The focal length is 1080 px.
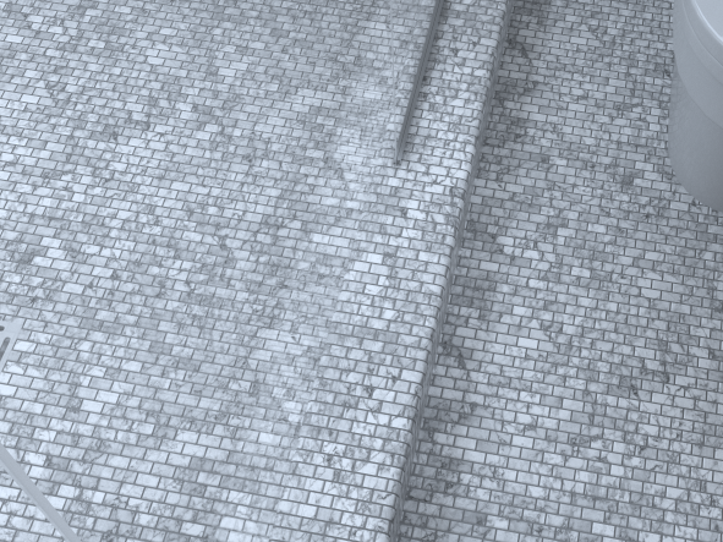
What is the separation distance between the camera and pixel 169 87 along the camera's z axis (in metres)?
2.05

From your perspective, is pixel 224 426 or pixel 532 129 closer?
pixel 224 426

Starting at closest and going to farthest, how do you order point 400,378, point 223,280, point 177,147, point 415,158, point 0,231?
point 400,378 → point 415,158 → point 223,280 → point 177,147 → point 0,231

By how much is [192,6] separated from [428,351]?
0.98 m

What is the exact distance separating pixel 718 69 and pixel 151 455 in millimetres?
1038

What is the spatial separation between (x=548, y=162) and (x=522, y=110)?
0.12 m

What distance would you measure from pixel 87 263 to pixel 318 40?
1.92ft

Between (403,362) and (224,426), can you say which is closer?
(403,362)

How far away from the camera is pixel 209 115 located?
197cm

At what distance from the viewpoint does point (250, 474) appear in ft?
5.60

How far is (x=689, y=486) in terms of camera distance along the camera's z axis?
1.48 metres

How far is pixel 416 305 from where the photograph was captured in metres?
1.53

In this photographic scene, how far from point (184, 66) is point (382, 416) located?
2.99ft

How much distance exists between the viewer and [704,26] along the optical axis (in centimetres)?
132

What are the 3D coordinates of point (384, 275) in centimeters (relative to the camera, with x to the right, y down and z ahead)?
(3, 1, 156)

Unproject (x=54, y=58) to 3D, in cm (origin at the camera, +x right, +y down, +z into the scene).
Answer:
(-62, -43, 224)

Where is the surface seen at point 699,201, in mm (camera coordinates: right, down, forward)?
(550, -114, 1732)

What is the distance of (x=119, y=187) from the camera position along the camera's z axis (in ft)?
6.60

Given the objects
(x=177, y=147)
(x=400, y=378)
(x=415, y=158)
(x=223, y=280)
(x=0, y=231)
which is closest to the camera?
(x=400, y=378)

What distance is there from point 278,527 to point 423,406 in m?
0.38

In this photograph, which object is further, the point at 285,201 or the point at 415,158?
the point at 285,201

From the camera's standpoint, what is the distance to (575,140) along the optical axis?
181 cm

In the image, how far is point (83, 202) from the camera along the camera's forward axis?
205 centimetres
